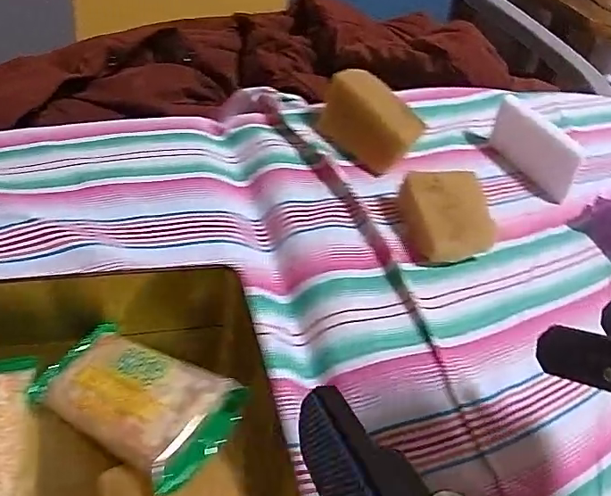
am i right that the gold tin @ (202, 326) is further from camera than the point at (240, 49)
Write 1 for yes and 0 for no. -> 0
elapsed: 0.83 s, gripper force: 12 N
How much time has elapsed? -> 0.83 seconds have elapsed.
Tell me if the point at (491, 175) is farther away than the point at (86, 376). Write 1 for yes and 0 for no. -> 1
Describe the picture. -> Black gripper fingers hover over a striped cloth holding two tan blocks and a white block, beside a gold-coloured tray with green-ended packets in it.
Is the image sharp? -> No, it's somewhat blurry
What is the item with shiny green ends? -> A sealed food packet
